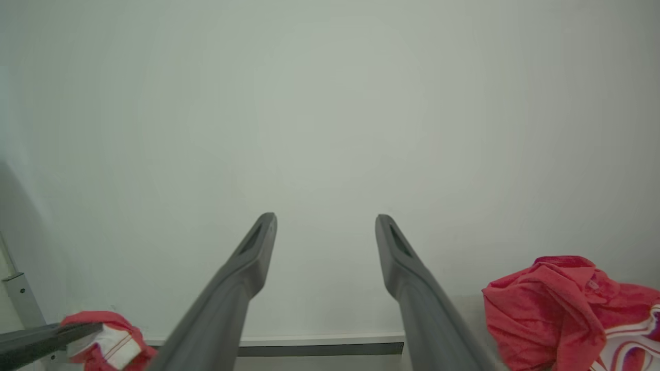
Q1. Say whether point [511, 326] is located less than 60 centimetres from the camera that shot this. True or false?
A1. True.

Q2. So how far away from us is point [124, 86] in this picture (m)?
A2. 0.607 metres.

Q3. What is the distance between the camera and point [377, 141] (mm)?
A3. 584 millimetres.

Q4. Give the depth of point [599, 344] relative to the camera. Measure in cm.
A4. 20.4 centimetres.

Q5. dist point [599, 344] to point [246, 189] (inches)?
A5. 25.6 inches.

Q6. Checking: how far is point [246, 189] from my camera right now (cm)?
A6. 64.6 centimetres.

